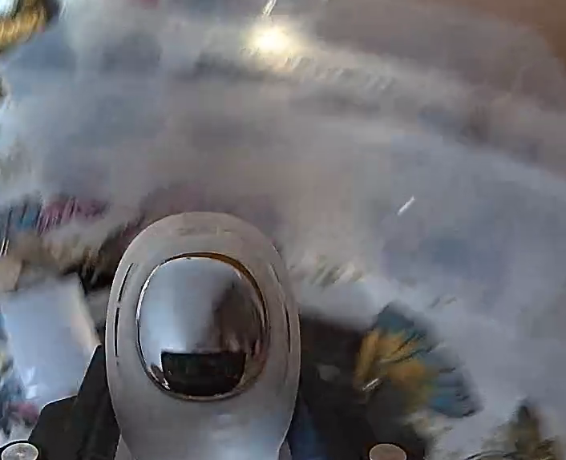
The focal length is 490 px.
Operator: Camera-to-bin @ x=292, y=129 range?
[A] 4.7 centimeters [B] 28.4 centimeters [C] 8.5 centimeters [D] 15.6 centimeters
Robot: [B] 28.4 centimeters
Operator: Let me know the depth of the point at x=111, y=374.
[A] 6.5 centimeters [B] 9.5 centimeters
Robot: [B] 9.5 centimeters
Operator: Depth to the point at x=85, y=289, please.
[A] 11.0 centimeters [B] 33.2 centimeters [C] 19.1 centimeters
Robot: [C] 19.1 centimeters
Operator: Given 20 centimeters, is the point at x=496, y=42 nearer the camera than that?
[A] No [B] Yes
Robot: [A] No
Operator: distance camera the point at x=133, y=32
[A] 68.6 centimeters [B] 142.5 centimeters [C] 33.0 centimeters [D] 295.9 centimeters
Robot: [C] 33.0 centimeters
Operator: For this image, determine the depth of the point at x=71, y=413.
[A] 15.9 centimeters [B] 4.5 centimeters [C] 8.5 centimeters
Robot: [C] 8.5 centimeters
